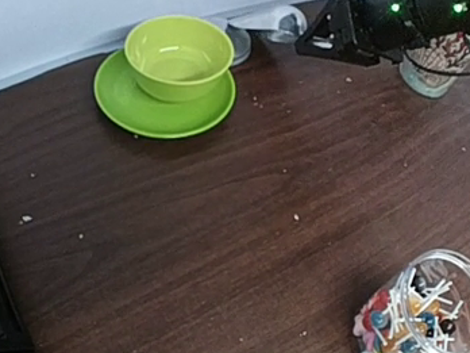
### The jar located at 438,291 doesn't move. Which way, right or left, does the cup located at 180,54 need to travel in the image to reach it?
right

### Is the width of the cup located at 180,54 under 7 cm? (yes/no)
no

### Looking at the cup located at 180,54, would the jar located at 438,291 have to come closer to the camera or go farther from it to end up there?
farther

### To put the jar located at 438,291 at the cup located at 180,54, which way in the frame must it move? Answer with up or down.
up

